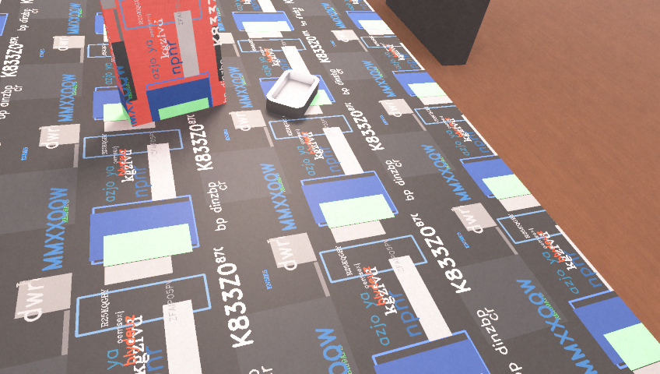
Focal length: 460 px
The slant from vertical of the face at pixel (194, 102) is 11 degrees.
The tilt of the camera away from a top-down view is 46 degrees.
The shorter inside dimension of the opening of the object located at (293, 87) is 1.3 inches.
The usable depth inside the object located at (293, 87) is 0.4 inches.
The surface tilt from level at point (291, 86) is 0 degrees.
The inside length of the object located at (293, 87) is 2.4 inches.
